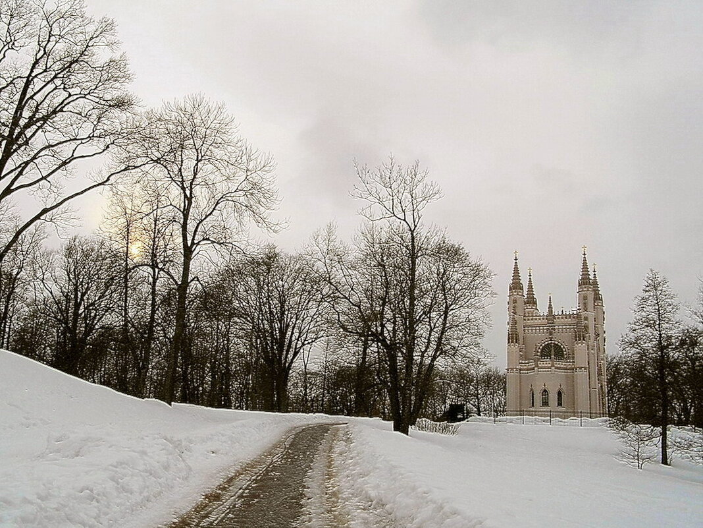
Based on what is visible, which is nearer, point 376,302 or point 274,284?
point 376,302

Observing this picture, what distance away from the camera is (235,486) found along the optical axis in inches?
425

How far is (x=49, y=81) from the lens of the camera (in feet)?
72.3

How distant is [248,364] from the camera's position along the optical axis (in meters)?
53.9

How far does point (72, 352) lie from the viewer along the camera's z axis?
3812 centimetres

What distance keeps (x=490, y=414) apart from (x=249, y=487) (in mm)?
69415

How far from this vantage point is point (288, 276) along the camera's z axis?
167 ft

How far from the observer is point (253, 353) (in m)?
51.6

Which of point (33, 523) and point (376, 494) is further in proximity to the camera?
point (376, 494)

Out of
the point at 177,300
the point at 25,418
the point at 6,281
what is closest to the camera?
the point at 25,418

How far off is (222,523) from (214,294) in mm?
19295

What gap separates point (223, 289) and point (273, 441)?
10629 millimetres

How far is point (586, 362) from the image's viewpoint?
253 ft

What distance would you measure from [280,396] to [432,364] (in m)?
17.6

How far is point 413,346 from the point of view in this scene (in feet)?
89.5

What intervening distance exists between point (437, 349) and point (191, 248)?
1273cm

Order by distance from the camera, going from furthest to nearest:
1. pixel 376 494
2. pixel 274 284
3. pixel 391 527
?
pixel 274 284 > pixel 376 494 > pixel 391 527

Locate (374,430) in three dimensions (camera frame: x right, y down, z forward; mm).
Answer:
(893, 6338, 23578)

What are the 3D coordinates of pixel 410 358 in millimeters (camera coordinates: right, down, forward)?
(2551, 4104, 26719)

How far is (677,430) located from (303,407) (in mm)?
33852

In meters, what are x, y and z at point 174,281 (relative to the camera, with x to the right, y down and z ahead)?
(-7.73, 0.77, 26.91)

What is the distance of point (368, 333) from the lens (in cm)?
2589

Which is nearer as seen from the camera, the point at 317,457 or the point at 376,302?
the point at 317,457
